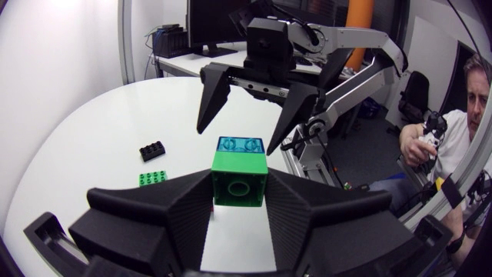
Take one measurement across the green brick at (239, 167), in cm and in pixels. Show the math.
Actual size ≈ 4.7 cm
Endpoints: (237, 206), (241, 137)
Size in the image = √((241 - 237)² + (206 - 137)²) = 69 px
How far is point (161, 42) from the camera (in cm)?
110.9
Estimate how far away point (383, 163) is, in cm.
142.3
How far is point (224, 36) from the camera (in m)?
1.250
